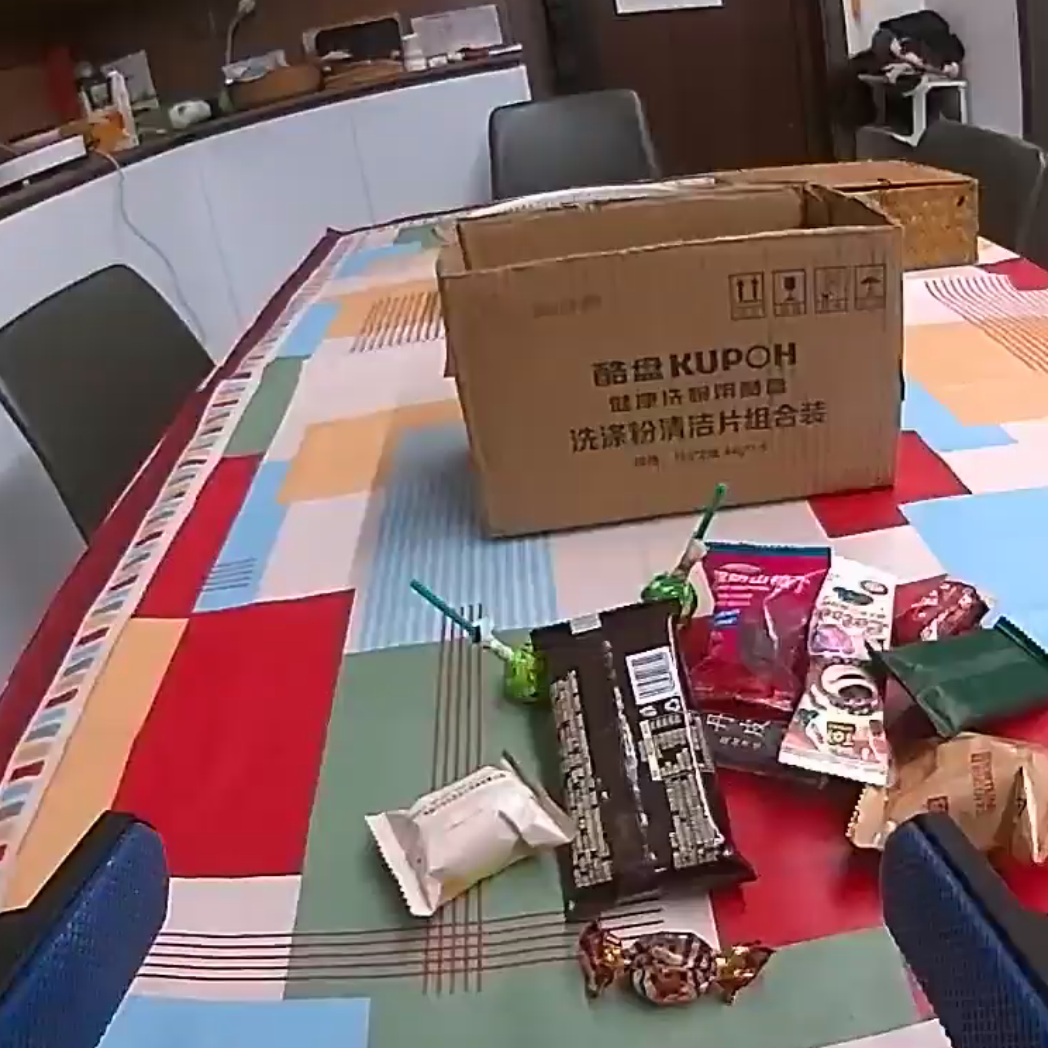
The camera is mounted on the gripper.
Is pulling the white packet seen at (468, 831) to the left in the photo a way to move it away from the long dark bar?
yes
Which half of the frame is the worse place to drop a tool that must not touch the tan bag seen at (986, 796), left or right?
right
For someone standing behind the camera and facing the same way, is the white packet seen at (468, 831) to their right or left of the long dark bar?
left
